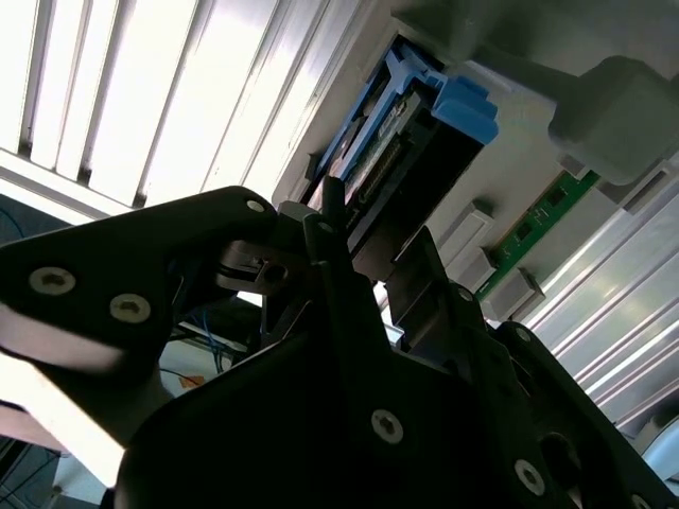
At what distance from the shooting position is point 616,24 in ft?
0.742

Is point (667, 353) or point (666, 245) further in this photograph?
point (667, 353)

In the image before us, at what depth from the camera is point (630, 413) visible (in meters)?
0.401

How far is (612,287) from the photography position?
0.325m

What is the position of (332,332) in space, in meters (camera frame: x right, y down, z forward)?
(-0.001, 0.015, 0.079)

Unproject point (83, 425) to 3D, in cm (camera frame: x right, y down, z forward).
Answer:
(-4.0, 2.7, 6.4)

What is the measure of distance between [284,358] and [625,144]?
0.378ft

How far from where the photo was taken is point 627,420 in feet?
1.332

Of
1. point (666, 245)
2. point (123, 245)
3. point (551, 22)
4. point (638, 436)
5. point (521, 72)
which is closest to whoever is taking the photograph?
point (123, 245)

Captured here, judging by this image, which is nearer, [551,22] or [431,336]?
[431,336]

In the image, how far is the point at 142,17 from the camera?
9.39 inches

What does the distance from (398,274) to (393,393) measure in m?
0.072

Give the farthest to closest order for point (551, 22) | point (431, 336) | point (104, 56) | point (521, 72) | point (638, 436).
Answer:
1. point (638, 436)
2. point (104, 56)
3. point (551, 22)
4. point (521, 72)
5. point (431, 336)

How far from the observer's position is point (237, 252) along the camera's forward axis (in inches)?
4.18

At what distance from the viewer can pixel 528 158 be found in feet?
0.871

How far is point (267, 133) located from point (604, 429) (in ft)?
0.778

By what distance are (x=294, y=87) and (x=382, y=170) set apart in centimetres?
15.5

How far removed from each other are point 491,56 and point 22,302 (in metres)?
0.232

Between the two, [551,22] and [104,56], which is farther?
[104,56]

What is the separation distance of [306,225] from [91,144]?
23.8cm

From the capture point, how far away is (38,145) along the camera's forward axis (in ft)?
0.923

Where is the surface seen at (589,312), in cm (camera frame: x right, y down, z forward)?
(20.4, 4.9, 33.8)

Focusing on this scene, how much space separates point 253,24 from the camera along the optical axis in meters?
0.239
